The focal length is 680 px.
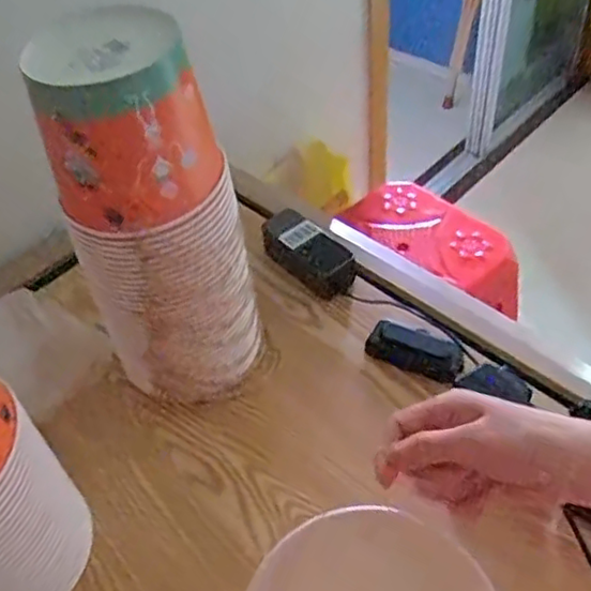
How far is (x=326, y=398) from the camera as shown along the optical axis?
2.483 ft

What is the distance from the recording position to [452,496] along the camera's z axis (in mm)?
414

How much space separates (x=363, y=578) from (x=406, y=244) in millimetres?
678

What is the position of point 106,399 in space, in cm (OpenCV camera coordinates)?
(-21.2, 11.7, 76.7)

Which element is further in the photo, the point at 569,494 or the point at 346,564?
the point at 346,564

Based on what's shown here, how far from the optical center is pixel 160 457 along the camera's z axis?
718 mm

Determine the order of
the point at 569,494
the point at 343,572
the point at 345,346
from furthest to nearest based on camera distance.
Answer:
1. the point at 345,346
2. the point at 343,572
3. the point at 569,494

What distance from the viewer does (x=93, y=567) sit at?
63.5cm

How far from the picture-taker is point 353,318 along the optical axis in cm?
82.2

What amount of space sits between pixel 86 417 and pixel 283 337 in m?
0.239

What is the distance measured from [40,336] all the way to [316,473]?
1.166 feet

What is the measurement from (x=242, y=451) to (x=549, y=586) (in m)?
0.313

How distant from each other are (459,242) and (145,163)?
74.1cm

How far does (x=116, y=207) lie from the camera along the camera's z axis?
1.846 feet

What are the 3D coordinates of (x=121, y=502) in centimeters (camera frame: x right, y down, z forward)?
(-17.4, 20.7, 68.3)

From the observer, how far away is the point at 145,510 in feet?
2.215

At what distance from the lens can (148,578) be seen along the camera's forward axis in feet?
2.059

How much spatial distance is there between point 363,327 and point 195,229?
287 mm

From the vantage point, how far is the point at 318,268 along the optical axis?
848mm

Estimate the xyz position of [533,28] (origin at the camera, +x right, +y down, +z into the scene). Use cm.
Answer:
(73.1, -82.0, 210.5)

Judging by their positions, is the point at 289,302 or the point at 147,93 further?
the point at 289,302

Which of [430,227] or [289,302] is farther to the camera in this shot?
[430,227]

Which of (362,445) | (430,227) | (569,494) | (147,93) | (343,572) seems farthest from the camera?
(430,227)
